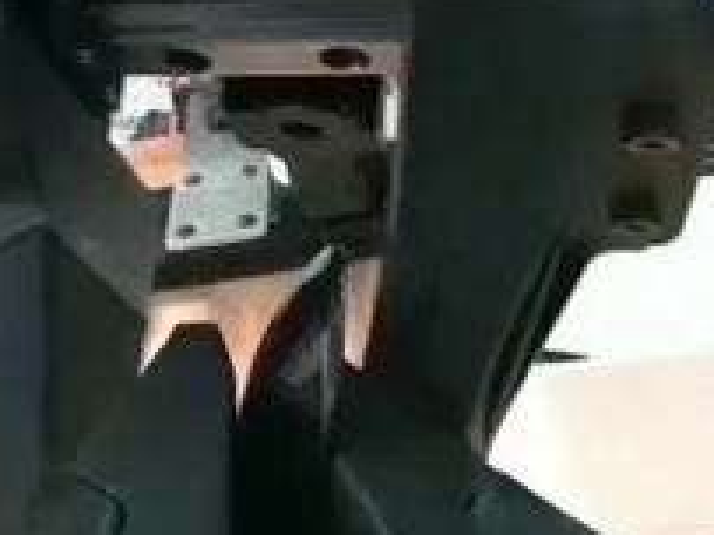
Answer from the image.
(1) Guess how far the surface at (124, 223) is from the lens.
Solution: 15.2 cm
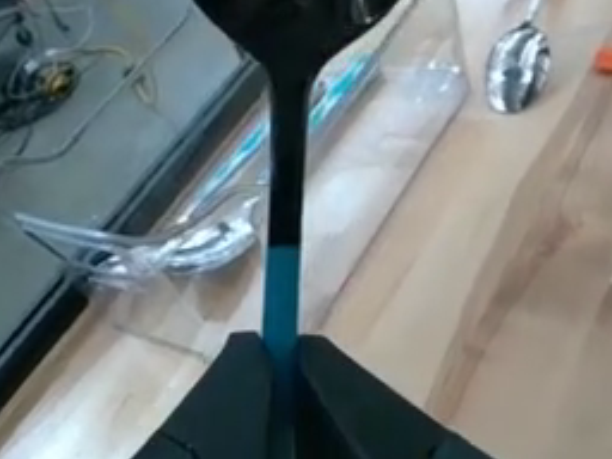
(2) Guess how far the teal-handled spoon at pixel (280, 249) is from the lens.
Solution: 10.2 cm
